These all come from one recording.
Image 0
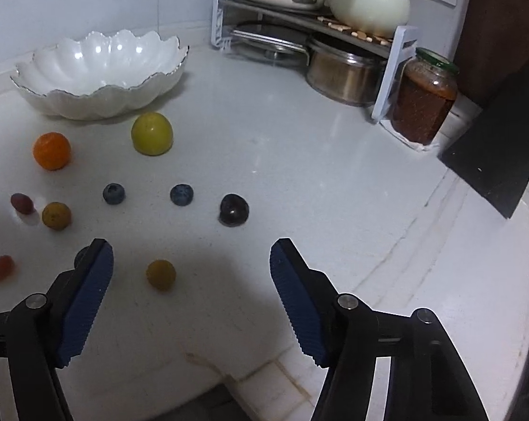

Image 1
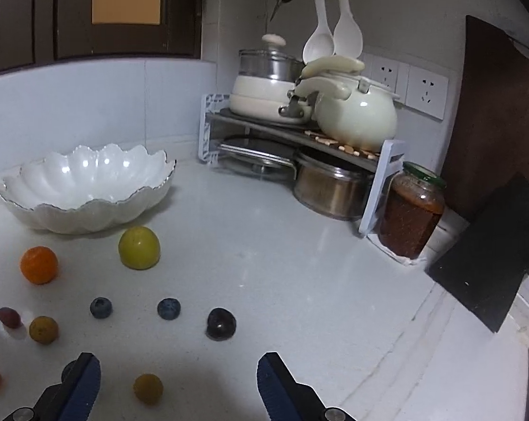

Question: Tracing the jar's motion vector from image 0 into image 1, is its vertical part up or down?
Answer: down

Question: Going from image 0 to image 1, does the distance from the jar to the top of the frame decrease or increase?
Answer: increase

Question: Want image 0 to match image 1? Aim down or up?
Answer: up

